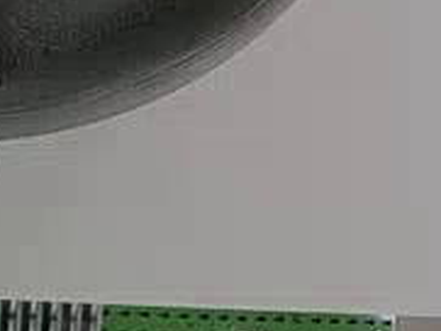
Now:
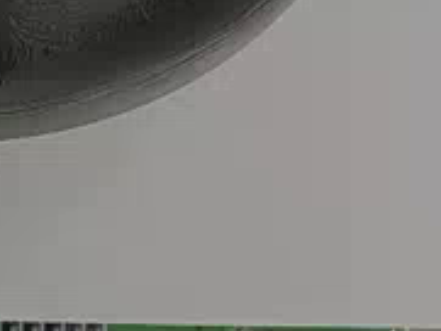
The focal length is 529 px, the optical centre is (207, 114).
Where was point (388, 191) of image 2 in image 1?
[343, 191]
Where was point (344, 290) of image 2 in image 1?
[303, 279]
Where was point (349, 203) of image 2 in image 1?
[308, 202]
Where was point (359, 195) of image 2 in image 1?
[317, 195]
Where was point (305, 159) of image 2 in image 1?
[269, 162]
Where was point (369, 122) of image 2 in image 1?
[326, 131]
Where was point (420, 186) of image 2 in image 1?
[372, 188]
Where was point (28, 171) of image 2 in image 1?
[25, 168]
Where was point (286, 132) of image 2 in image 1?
[252, 138]
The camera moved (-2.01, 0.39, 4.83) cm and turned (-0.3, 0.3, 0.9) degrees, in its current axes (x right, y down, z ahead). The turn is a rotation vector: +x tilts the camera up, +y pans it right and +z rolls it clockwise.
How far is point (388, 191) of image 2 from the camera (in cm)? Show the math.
Match in image 1: (343, 191)
Lens distortion: small
With the camera's turn undone = (343, 191) rotated by (0.3, -0.3, -0.9) degrees = (341, 186)
Shift in x = 341 - 388 = -47 px
Pixels from centre = 341 - 207 = 134 px
Depth = (focal length · move right - pixels from centre · move ahead) / shift = (529 · (-2.01) - 134 · 4.83) / (-47) = (-1063.29 - 647.22) / (-47) = -1710.51 / (-47) = 36.4 cm
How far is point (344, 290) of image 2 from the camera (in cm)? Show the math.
Match in image 1: (303, 279)
Lens distortion: small
With the camera's turn undone = (303, 279) rotated by (0.3, -0.3, -0.9) degrees = (303, 274)
Shift in x = 303 - 344 = -41 px
Pixels from centre = 303 - 207 = 96 px
Depth = (focal length · move right - pixels from centre · move ahead) / shift = (529 · (-2.01) - 96 · 4.83) / (-41) = (-1063.29 - 463.68) / (-41) = -1526.97 / (-41) = 37.2 cm
